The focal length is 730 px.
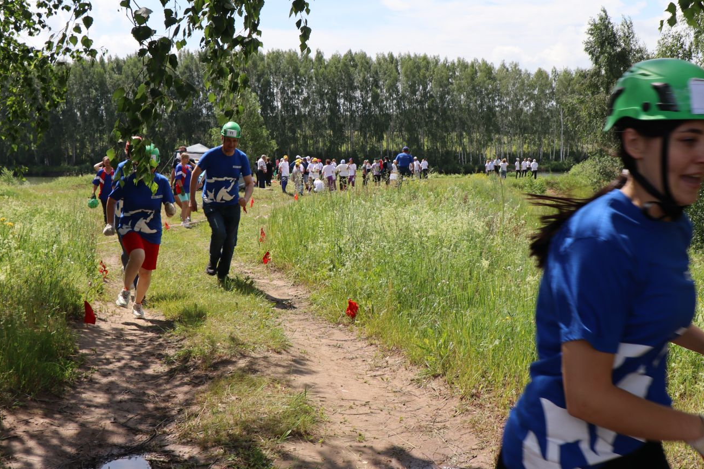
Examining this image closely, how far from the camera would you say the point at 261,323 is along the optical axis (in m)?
7.47

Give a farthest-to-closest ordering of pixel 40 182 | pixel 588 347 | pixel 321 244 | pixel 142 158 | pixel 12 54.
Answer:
pixel 40 182 > pixel 321 244 > pixel 12 54 > pixel 142 158 > pixel 588 347

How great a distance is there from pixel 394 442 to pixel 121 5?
3.37 meters

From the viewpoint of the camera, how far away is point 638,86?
6.17 ft

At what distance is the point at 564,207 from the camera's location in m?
2.14

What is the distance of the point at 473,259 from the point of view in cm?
840

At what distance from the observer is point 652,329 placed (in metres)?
1.81

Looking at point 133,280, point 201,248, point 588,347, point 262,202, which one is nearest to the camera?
point 588,347

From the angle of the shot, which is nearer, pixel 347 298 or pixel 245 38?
pixel 245 38

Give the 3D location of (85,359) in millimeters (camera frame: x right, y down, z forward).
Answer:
(-2332, 1088, 6504)

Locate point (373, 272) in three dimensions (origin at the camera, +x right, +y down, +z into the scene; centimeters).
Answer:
(26, 45, 867)

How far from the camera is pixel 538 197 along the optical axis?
7.50ft

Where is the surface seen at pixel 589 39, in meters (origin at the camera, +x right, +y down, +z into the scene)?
(13.78, -11.31, 41.37)

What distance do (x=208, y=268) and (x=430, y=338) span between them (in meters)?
4.17

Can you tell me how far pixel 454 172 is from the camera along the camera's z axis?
76.0 metres

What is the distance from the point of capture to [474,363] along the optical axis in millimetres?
5804

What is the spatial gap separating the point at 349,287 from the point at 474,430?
3.95m

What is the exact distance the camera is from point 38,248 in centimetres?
944

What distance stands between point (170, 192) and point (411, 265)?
9.29 ft

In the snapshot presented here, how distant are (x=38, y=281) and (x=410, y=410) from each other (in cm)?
424

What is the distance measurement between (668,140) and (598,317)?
51 cm

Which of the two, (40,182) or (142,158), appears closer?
(142,158)
